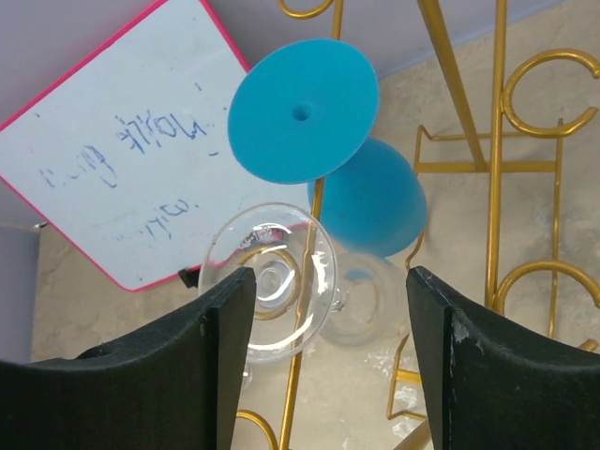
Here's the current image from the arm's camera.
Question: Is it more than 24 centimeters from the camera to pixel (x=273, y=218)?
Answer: no

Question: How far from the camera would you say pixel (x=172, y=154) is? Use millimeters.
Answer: The camera is 519 millimeters from pixel (x=172, y=154).

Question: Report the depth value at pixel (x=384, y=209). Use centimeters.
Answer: 26.4 centimeters from the camera.

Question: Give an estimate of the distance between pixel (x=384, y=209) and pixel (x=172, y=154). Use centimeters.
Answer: 34.0 centimeters

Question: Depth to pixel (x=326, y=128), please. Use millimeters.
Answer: 182 millimeters.

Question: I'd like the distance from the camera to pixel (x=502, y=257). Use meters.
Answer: It's about 0.439 meters away.

